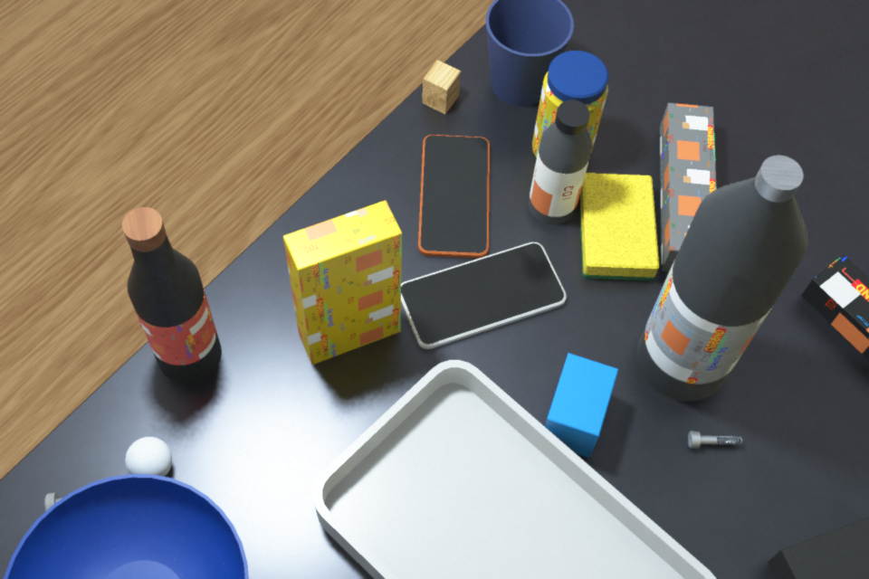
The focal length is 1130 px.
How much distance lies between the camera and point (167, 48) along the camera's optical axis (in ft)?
7.43

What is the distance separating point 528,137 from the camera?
46.97 inches

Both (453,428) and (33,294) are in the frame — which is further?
(33,294)

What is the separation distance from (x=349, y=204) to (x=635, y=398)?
34.5 cm

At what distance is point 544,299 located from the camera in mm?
1090

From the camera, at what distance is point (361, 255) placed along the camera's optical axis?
92.2cm

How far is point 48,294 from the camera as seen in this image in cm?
199.0

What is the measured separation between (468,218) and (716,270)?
332 millimetres

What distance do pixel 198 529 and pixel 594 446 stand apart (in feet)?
1.15

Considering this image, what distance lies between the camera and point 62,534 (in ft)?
3.09

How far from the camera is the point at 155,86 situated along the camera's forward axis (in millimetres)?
2219

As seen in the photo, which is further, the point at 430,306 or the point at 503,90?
the point at 503,90

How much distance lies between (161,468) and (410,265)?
12.20 inches

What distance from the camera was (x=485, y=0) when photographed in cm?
235.6

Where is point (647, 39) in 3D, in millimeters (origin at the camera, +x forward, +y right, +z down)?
(1264, 239, -280)

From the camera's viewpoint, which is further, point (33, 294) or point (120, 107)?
point (120, 107)

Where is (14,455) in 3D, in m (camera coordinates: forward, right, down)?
(1.846, -0.687, 0.272)

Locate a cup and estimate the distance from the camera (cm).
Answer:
(525,35), 120.8 cm
